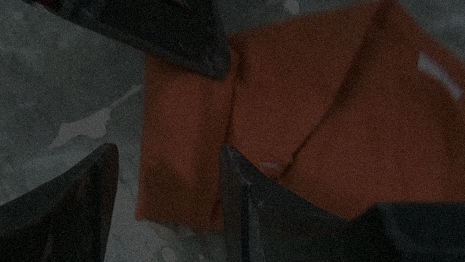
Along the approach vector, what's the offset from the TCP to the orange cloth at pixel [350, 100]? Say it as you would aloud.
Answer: three centimetres
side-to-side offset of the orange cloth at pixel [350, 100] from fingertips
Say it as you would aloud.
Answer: eight centimetres to the right
